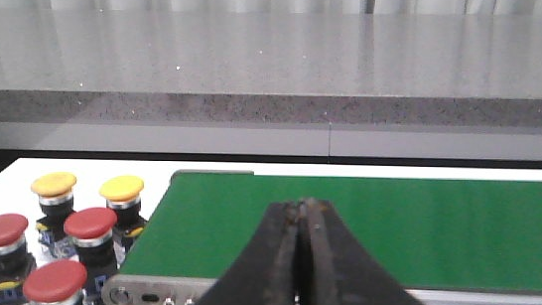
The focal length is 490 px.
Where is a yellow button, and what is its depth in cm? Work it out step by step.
Location: (123, 188)
Edge pixels: (100, 188), (142, 188)
Size in pixels = 142 - 100 = 42 px
Real size ~ 3.6 cm
Depth = focal length * real size / size in pixels = 490 * 3.6 / 42 = 42.0 cm
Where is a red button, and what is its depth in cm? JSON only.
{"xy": [60, 278], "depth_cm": 31.9}
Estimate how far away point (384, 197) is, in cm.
42.6
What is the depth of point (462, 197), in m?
0.43
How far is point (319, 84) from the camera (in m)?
0.63
